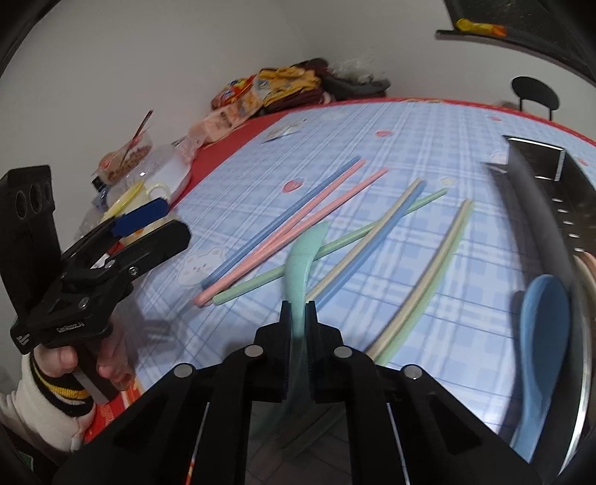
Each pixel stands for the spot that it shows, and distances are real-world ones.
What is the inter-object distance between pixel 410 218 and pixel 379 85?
935mm

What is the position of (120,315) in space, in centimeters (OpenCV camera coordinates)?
(-23.1, 8.8, 22.7)

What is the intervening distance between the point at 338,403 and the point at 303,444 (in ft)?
0.100

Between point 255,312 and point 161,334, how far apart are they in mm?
105

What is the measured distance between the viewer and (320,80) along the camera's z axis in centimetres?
76.7

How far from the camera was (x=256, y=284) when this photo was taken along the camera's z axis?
177 mm

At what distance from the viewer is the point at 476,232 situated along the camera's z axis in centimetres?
13.4

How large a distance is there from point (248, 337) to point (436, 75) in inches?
49.00

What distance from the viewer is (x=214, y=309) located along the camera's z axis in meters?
0.178

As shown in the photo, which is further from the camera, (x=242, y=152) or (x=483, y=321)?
(x=242, y=152)

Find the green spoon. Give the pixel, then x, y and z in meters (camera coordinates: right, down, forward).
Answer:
(301,261), at (0.004, 0.010, 0.167)

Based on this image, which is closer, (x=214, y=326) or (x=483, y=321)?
(x=483, y=321)

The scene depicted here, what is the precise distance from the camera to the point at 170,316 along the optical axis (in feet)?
0.630

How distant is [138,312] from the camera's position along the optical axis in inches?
8.47

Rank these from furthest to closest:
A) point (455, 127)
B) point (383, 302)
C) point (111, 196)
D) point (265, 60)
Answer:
1. point (265, 60)
2. point (111, 196)
3. point (455, 127)
4. point (383, 302)

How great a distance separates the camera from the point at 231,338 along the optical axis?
0.503 ft

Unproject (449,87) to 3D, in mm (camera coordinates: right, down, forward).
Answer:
(725, -765, 702)

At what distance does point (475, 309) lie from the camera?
0.102m
